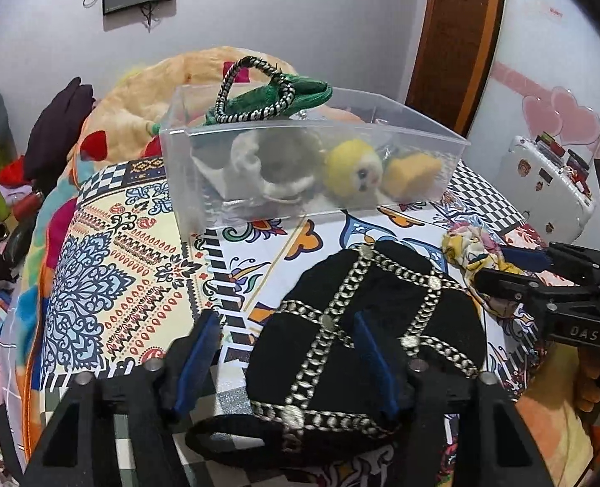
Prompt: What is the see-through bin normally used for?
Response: It is normally used for storing and carrying things.

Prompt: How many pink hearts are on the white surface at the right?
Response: There are two large pink hearts.

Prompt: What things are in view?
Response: Clear plastic bin, black bag with chain-pattern trim, patterned cloth, crumpled cloth, brown door, gripper jaws

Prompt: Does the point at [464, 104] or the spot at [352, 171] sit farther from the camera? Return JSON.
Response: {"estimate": "point at [464, 104]"}

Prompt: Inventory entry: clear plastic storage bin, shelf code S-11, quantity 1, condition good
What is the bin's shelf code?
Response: S-11

